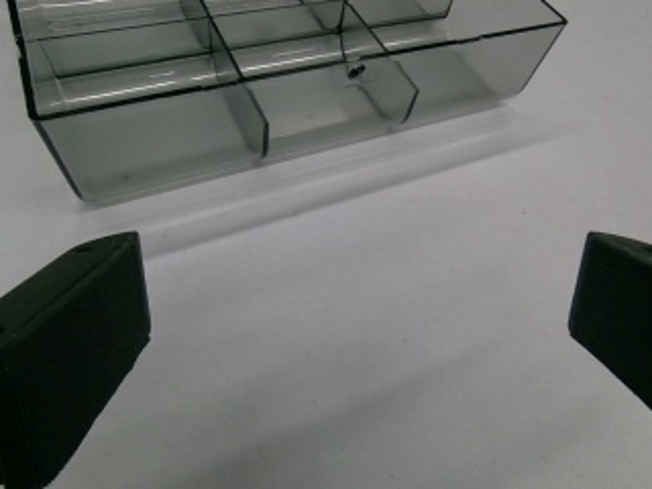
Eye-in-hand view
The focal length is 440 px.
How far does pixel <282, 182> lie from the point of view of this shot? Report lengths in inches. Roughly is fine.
6
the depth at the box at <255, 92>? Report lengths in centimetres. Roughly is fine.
13
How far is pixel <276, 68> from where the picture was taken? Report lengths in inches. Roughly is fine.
8
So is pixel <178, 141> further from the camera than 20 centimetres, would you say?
No.
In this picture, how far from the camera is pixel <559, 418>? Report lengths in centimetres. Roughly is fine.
13
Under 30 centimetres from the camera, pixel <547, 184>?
Yes.
